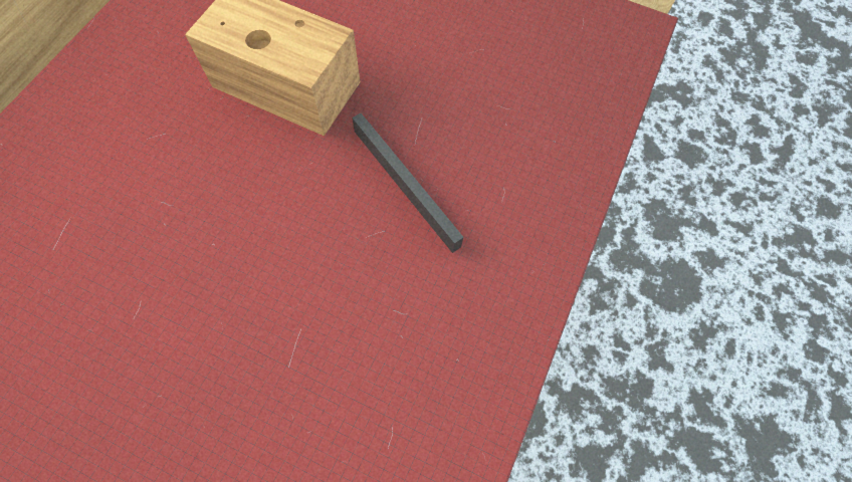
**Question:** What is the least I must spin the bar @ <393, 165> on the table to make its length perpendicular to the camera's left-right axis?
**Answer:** About 41°.

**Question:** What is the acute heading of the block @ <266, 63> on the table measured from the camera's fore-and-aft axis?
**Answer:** About 68°.

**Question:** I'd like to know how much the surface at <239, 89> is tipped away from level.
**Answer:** About 90°.

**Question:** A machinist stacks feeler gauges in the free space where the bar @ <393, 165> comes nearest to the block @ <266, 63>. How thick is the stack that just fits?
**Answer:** About 2 centimeters.

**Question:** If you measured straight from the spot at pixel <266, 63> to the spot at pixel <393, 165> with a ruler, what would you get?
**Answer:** About 13 centimeters.

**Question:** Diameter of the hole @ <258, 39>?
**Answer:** About 2 centimeters.

